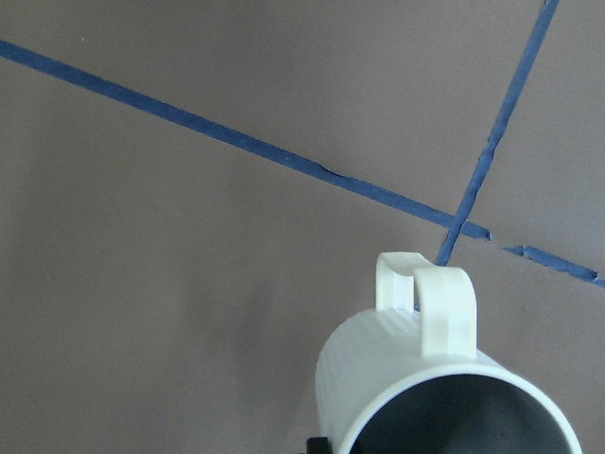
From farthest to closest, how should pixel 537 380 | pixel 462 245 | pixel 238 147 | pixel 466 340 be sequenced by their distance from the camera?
pixel 537 380 → pixel 462 245 → pixel 238 147 → pixel 466 340

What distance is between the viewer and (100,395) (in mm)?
323

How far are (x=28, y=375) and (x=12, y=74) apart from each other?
0.208 meters

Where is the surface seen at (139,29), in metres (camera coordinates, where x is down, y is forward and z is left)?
(-0.127, 0.279, 0.104)

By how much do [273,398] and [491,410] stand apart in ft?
0.617

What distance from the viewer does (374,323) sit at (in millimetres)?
198

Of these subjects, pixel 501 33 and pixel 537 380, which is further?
pixel 537 380

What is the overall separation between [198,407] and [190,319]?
7.0cm

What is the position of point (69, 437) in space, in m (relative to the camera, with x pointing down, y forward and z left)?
(0.155, 0.326, 0.174)

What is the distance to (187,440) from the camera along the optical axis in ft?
1.101

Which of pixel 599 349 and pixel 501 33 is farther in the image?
pixel 599 349

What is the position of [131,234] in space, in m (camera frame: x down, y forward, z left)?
(0.003, 0.304, 0.118)

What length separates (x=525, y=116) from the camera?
0.314 m

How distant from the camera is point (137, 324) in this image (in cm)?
31.6

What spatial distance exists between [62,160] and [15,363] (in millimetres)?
151

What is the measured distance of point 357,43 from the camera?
29.3 centimetres

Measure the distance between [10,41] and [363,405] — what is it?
29.8 cm

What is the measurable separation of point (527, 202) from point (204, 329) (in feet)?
0.838

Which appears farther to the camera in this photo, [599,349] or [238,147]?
[599,349]

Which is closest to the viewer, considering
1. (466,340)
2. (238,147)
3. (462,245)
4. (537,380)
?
(466,340)

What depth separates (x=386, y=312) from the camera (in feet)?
0.691

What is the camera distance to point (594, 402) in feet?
1.190

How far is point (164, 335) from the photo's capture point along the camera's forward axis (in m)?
0.319
